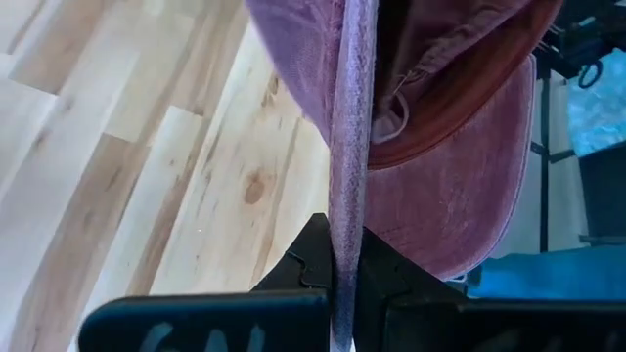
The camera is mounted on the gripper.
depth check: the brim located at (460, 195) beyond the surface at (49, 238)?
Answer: no
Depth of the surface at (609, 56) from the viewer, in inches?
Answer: 23.2in, roughly.
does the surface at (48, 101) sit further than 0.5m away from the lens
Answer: no
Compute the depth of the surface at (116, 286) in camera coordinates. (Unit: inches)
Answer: The depth is 11.1in.
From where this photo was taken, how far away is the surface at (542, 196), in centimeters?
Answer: Its depth is about 195.2cm.
